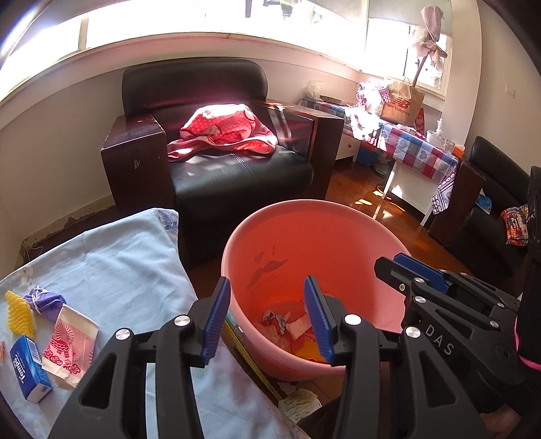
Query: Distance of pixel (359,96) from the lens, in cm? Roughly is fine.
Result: 126 cm
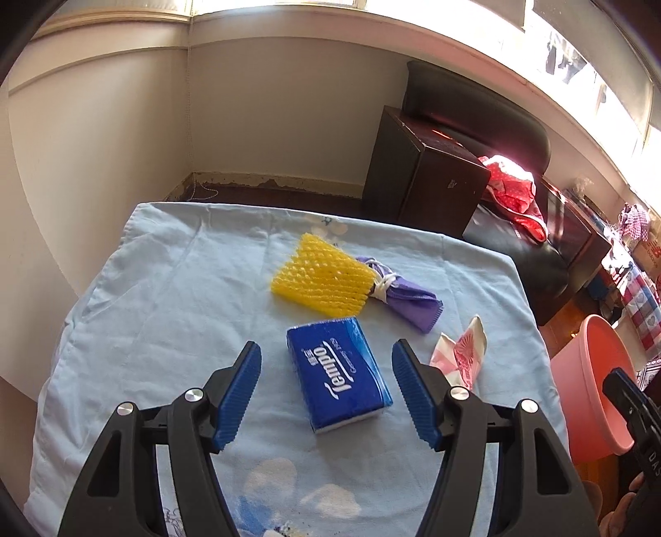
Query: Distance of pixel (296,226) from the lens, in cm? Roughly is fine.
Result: 28 cm
